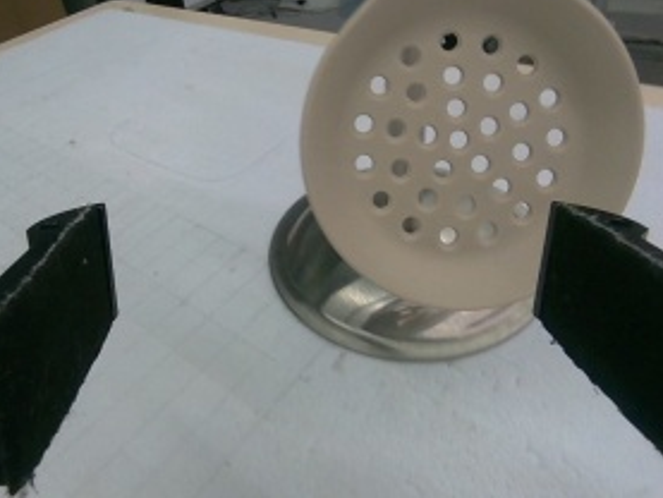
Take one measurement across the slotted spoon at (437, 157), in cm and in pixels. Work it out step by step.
Physical span ≈ 12.6 cm
Endpoints: (345, 259), (582, 0)
Span in pixels = sqrt((582 - 345)^2 + (259 - 0)^2) = 351 px
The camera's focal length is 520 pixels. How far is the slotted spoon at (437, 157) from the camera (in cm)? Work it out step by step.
Distance = focal length * physical span / span in pixels = 520 * 12.6 / 351 = 18.7 cm
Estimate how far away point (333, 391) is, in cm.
21.6
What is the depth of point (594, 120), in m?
0.193
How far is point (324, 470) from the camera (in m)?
0.191
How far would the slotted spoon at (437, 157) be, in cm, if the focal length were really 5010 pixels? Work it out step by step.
Distance = focal length * physical span / span in pixels = 5010 * 12.6 / 351 = 179.8 cm
